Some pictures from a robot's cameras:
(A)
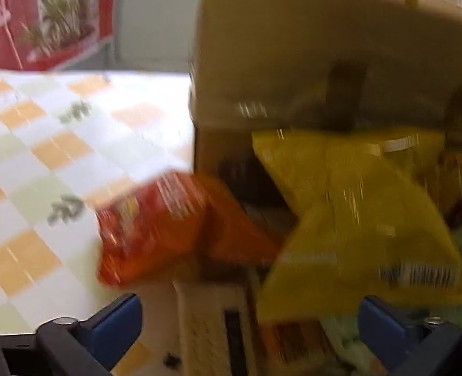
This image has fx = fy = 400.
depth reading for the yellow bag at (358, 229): 0.19 m
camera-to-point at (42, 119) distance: 0.38 m
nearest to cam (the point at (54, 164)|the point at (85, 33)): the point at (54, 164)
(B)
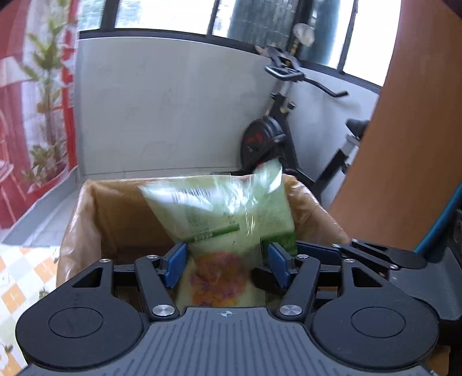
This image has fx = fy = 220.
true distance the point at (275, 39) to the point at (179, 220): 2.00 m
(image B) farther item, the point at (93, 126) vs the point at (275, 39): the point at (275, 39)
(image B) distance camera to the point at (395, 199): 0.41 m
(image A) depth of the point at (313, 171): 0.21 m
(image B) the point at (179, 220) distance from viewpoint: 0.14 m
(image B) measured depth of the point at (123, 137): 1.30 m
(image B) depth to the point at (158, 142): 1.46 m
